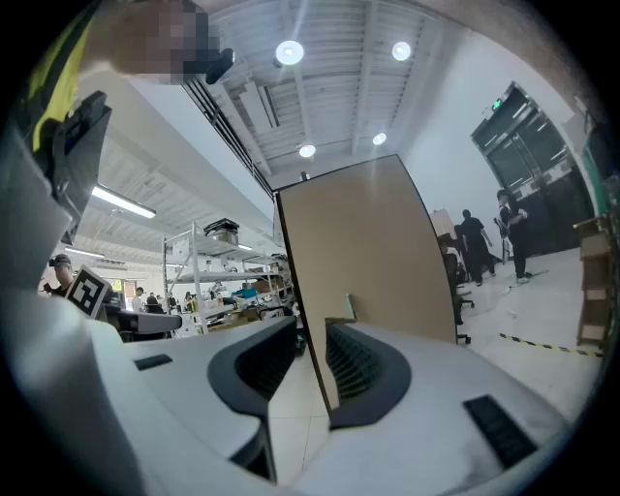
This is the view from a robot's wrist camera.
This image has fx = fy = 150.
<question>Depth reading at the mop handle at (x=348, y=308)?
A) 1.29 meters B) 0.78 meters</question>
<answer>B</answer>
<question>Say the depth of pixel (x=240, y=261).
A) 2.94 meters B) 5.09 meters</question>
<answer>A</answer>
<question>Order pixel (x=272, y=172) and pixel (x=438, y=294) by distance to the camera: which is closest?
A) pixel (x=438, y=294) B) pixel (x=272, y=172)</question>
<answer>A</answer>
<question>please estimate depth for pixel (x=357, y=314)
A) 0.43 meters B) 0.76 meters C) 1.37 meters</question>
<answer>B</answer>
